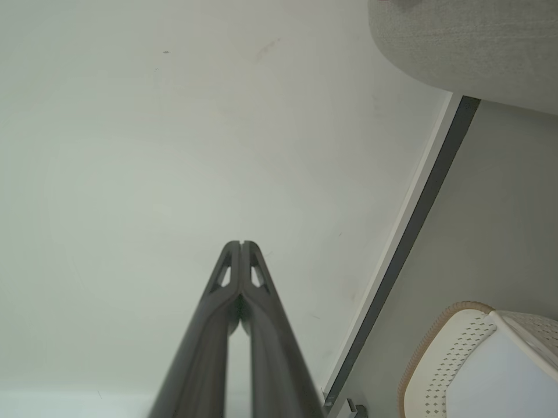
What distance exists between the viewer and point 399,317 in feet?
2.518

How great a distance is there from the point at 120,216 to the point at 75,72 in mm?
279

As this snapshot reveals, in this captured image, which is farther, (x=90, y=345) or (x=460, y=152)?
(x=90, y=345)

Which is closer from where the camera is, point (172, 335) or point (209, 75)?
point (209, 75)

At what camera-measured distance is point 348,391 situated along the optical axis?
95.2 cm

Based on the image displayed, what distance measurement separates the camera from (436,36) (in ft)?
0.879

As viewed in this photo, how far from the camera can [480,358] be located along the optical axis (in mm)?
474

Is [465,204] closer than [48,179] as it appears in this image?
No

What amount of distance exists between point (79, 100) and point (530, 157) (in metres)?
0.767

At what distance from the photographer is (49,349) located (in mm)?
723

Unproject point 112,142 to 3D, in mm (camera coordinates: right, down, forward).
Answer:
(-316, -128, 514)

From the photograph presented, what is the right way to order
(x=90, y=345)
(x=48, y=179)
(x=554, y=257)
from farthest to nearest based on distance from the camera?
(x=90, y=345) > (x=48, y=179) > (x=554, y=257)

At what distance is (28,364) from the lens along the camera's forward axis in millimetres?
737

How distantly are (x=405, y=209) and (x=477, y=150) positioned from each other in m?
0.173

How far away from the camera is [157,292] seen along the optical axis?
69.5cm

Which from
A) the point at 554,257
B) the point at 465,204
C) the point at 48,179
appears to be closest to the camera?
the point at 554,257

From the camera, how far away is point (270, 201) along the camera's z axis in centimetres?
62.6

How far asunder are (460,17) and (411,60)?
103mm

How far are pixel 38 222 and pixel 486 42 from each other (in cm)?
76.4

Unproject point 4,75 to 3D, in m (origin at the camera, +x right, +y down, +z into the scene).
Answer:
(-0.464, -0.229, 0.431)

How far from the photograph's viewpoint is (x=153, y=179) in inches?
22.07

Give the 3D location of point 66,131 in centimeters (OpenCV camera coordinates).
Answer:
(-39.3, -14.6, 48.9)

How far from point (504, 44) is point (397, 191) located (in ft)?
1.554
